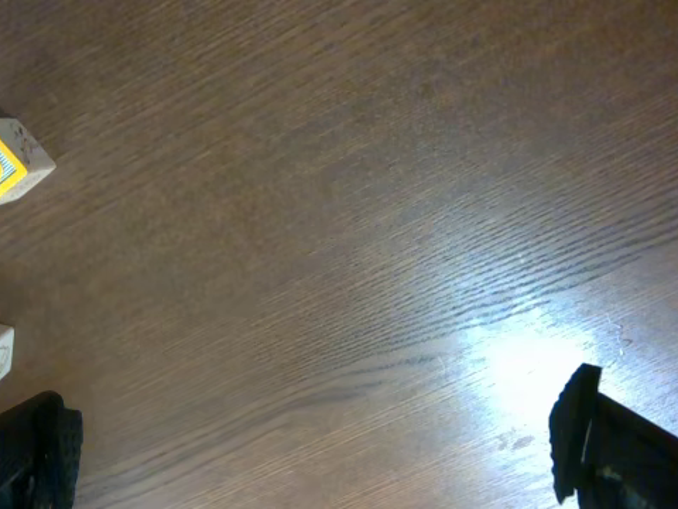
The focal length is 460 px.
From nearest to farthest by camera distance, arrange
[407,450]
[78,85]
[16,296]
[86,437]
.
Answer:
1. [78,85]
2. [16,296]
3. [86,437]
4. [407,450]

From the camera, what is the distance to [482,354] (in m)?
0.291

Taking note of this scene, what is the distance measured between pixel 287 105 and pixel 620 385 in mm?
273

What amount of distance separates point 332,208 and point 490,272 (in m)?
0.101

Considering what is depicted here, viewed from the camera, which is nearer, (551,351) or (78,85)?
(78,85)

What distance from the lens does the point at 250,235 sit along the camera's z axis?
0.248 meters

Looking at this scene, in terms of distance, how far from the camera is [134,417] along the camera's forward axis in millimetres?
270

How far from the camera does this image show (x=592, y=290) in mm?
288

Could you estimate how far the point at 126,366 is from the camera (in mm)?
260

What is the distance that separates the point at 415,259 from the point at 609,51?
0.145 meters

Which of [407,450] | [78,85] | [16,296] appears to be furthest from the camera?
[407,450]

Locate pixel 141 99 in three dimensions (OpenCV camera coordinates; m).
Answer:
(-0.099, -0.078, 0.221)

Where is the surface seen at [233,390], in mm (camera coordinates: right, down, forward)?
(-64, 83, 274)

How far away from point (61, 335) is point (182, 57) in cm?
16.9

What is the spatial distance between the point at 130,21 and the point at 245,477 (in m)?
0.273

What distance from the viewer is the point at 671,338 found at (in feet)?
1.004

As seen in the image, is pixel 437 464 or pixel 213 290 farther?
pixel 437 464

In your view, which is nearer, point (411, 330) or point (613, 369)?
point (411, 330)

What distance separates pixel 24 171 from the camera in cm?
19.4

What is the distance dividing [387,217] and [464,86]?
77 millimetres

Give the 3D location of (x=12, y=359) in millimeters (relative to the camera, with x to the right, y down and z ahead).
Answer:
(-191, 62, 249)

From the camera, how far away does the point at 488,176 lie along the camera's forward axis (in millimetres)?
258

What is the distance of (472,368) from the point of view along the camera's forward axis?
0.293m
